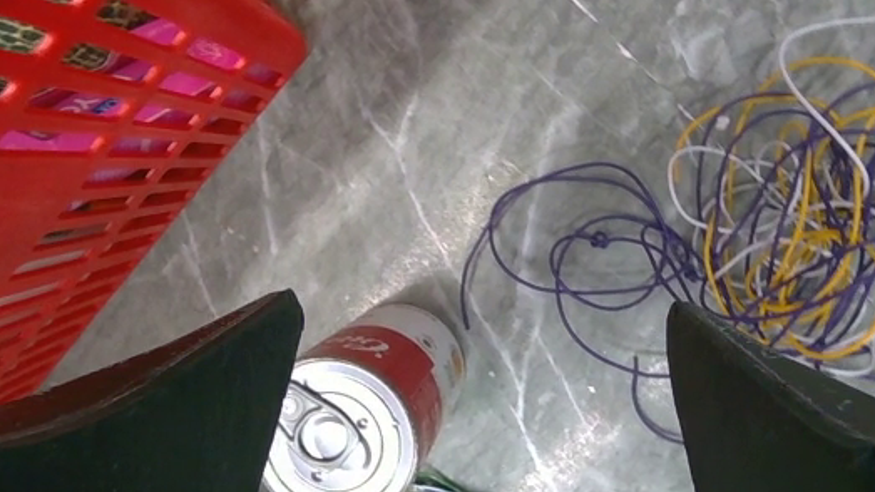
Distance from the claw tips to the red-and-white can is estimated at 103 millimeters.
